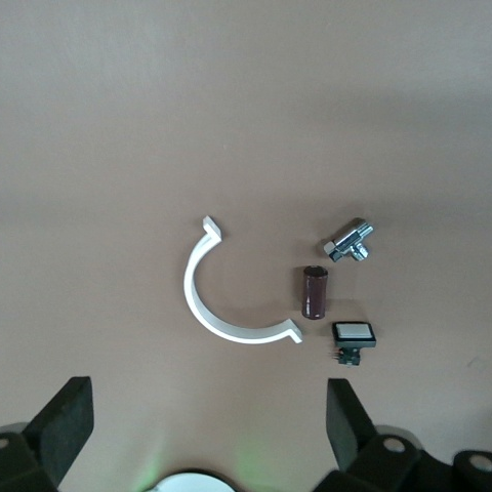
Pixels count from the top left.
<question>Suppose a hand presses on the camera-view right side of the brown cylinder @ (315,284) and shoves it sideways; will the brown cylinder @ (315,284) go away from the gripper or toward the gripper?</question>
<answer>Toward the gripper</answer>
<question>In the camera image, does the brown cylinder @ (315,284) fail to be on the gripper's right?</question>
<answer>No</answer>
